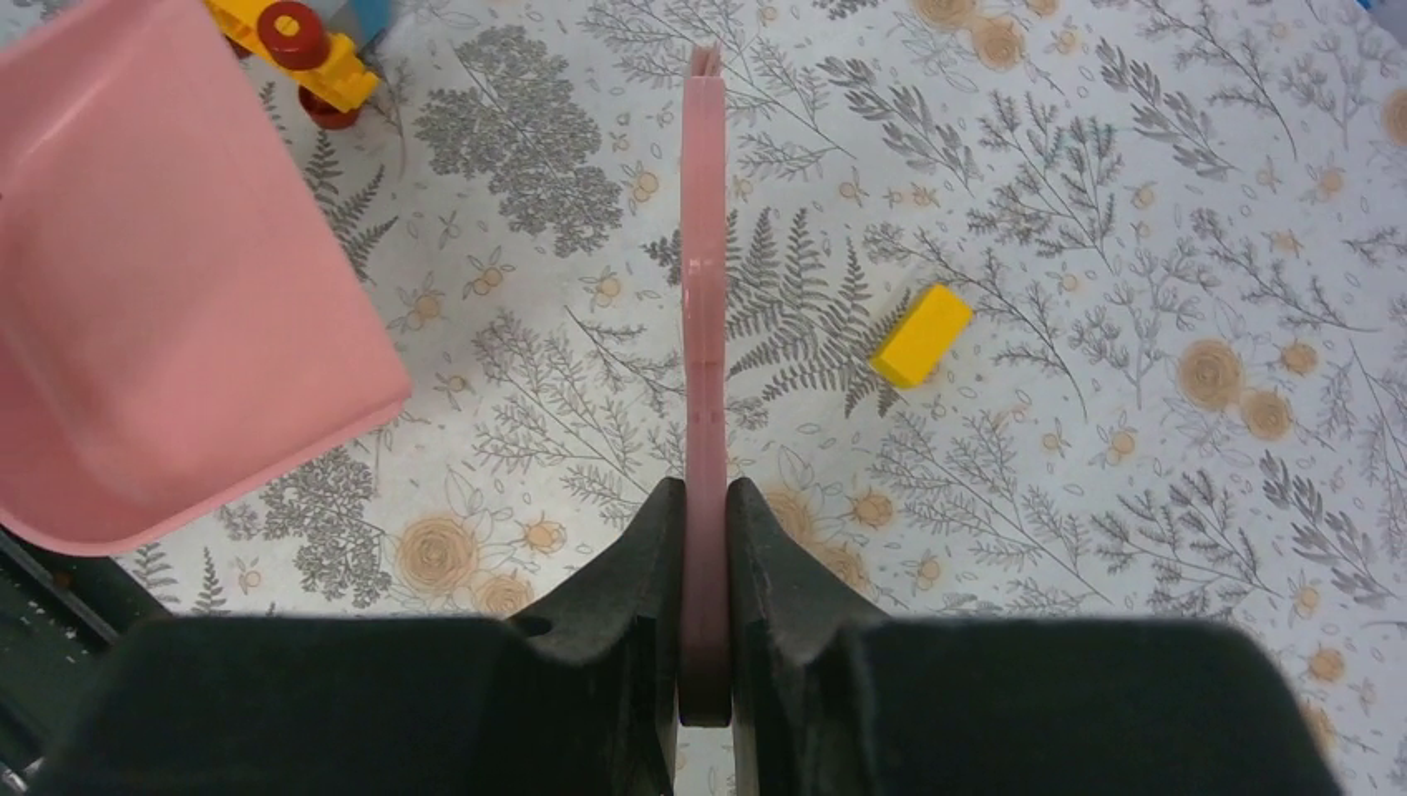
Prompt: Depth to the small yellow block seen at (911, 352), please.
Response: 36.3cm, roughly.

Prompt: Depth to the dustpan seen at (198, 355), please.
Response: 22.4cm, roughly.

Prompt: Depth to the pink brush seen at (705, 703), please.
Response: 11.7cm, roughly.

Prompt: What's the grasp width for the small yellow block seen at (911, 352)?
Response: 2.7cm, roughly.

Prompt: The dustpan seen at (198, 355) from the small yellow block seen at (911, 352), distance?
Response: It comes to 29.8cm.

